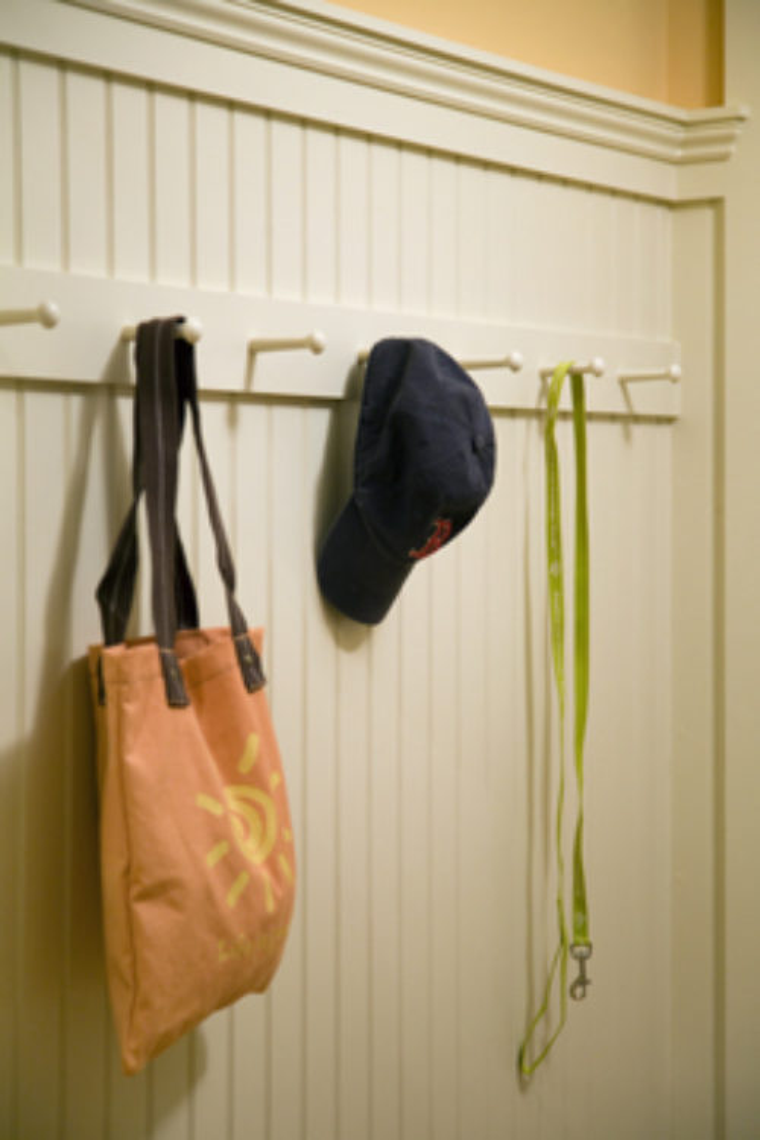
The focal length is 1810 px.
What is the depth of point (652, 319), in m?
2.08
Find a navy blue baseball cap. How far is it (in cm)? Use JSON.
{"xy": [408, 475], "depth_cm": 165.2}
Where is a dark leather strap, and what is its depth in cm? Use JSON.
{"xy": [160, 506], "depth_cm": 149.6}
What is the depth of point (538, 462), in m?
1.94
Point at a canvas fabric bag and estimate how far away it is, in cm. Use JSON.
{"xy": [181, 757], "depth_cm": 147.8}
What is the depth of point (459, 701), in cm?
186.8
